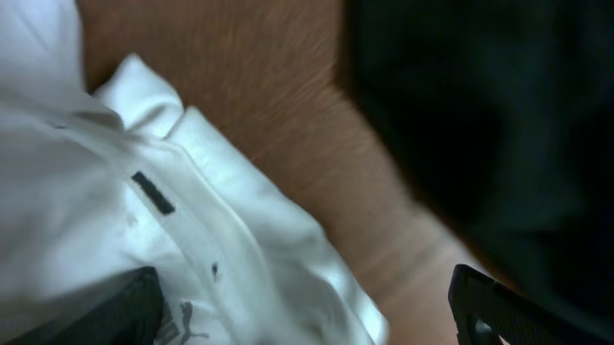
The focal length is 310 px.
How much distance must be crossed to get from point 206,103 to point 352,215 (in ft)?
0.268

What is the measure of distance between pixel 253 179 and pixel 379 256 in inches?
2.58

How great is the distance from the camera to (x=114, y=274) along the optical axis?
3.56 inches

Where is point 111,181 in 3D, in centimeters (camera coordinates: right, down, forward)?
(-6.1, 0.3, 9.6)

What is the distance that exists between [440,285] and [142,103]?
0.147m

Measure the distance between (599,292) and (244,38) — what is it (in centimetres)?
18.0

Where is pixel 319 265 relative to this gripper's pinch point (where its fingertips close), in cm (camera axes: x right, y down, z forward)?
(0.6, 0.3, 2.8)

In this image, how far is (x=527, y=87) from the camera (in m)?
0.125

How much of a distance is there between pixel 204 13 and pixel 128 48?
0.037 metres

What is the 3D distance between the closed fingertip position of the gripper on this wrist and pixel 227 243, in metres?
0.032

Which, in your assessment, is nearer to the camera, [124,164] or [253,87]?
[124,164]

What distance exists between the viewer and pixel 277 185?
0.139 meters

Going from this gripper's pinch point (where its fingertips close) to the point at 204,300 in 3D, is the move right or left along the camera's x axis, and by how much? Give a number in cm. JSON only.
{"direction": "left", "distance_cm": 3.3}

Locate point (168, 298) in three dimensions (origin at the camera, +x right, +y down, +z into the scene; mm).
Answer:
(-46, 41, 101)

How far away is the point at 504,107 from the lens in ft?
0.400

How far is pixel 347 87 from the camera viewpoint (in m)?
0.138

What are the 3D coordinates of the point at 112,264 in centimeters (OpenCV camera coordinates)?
(-5.7, 2.7, 9.0)

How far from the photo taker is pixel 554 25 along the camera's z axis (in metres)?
0.129

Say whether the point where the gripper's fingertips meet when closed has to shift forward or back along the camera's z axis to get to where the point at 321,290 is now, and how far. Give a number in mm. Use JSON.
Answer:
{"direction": "forward", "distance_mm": 25}

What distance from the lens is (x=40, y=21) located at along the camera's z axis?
126mm

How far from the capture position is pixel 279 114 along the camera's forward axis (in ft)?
0.454

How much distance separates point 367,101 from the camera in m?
0.132

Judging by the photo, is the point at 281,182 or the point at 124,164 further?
the point at 281,182

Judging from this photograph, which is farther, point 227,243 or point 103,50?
point 103,50

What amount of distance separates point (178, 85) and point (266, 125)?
42mm
